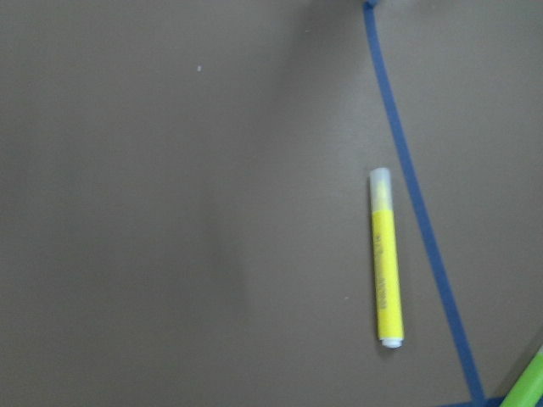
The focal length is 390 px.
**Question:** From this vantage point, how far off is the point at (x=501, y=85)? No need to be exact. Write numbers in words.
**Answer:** Thirty-six centimetres.

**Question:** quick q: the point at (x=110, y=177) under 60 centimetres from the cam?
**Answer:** Yes.

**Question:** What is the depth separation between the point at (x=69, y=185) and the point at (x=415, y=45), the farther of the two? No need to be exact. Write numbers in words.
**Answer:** Seven centimetres.

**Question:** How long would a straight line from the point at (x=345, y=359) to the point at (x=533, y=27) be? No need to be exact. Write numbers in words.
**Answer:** Thirty-six centimetres.

